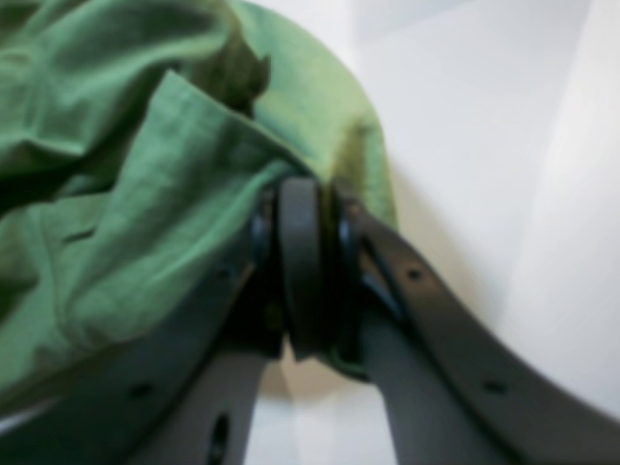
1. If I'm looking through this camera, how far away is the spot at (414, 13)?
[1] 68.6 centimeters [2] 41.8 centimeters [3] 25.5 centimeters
[3]
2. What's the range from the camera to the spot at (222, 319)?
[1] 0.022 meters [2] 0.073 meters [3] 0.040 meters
[2]
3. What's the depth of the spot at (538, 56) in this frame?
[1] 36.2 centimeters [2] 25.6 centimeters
[2]
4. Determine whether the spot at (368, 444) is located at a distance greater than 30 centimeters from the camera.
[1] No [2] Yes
[1]
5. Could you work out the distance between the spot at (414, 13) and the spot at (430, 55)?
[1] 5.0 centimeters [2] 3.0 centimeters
[2]
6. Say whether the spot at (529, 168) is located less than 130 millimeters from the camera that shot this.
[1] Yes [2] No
[2]
